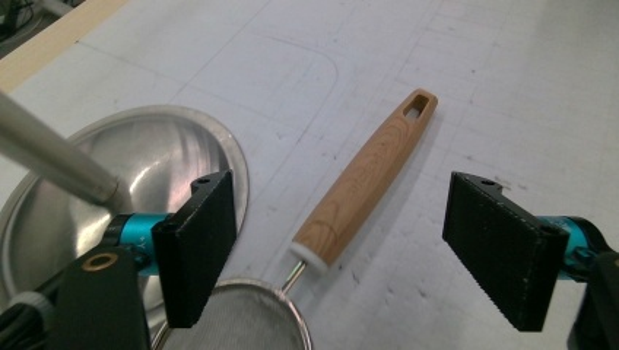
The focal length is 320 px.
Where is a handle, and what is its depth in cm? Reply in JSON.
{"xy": [365, 181], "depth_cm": 15.6}
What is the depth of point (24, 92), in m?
0.241
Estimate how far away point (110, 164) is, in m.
0.190
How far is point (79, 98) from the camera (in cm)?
23.2
